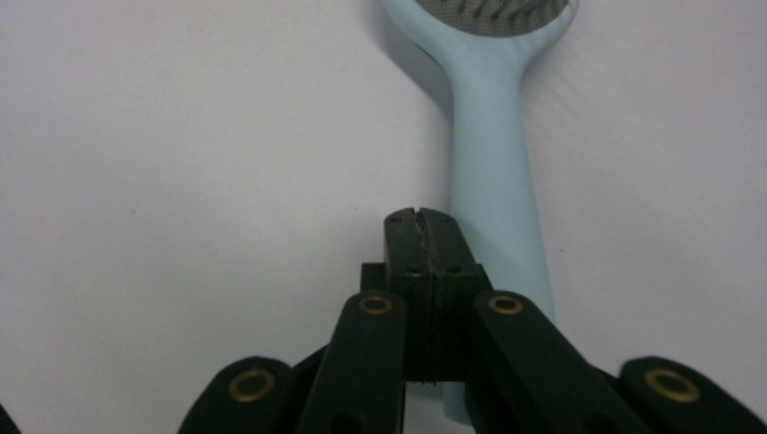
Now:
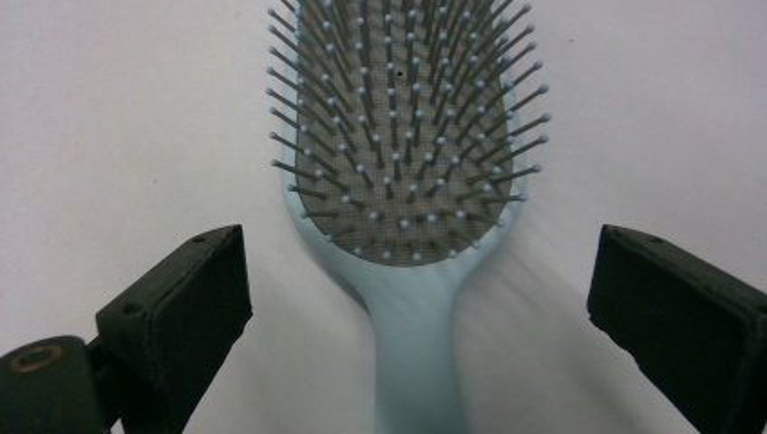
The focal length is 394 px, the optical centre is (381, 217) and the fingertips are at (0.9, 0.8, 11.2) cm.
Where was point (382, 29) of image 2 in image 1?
out of view
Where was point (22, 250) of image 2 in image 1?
[104, 15]
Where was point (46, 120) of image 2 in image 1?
out of view
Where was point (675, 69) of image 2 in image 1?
out of view
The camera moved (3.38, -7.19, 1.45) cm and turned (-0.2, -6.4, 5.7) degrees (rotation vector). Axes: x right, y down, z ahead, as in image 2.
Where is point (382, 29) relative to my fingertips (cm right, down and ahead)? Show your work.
In image 1: out of view, so can't triangulate
Depth by eye ≈ 11.1 cm
Right of the camera = (x - centre x) × depth / focal length = (382 - 381) × 11.1 / 394 = 0.0 cm
Down from the camera = (y - centre y) × depth / focal length = (29 - 217) × 11.1 / 394 = -5.3 cm
From the fingertips = (right, down, depth) - fingertips = (0.0, -5.3, 11.1) - (0.9, 0.8, 11.2) = (-0.9, -6.1, -0.1) cm
Would the fingertips close on that exact spot? no
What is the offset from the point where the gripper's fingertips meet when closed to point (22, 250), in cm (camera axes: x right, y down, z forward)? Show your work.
In image 1: (104, 15)
Lens distortion: small
Without the rotation = (104, 15) rotated by (0.2, 6.4, -5.7) degrees = (148, 52)
Parallax in y = 52 - 250 = -198 px
Pixels from centre = 52 - 217 = -165 px
Depth = (focal length × move down - pixels from centre × move ahead) / parallax = (394 × (-7.19) - (-165) × 1.45) / (-198) = (-2832.86 - (-239.25)) / (-198) = -2593.61 / (-198) = 13.1 cm
Right of the camera ≈ -12.1 cm
Down from the camera ≈ 1.1 cm
From the fingertips = (right, down, depth) - fingertips = (-12.1, 1.1, 13.1) - (0.9, 0.8, 11.2) = (-13.0, 0.3, 1.9) cm
Would the fingertips close on that exact spot? no
